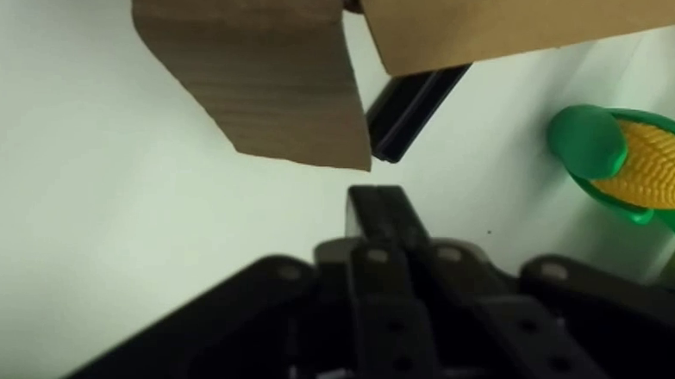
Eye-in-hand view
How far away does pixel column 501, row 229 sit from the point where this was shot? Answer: 0.380 m
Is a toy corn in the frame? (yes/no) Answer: yes
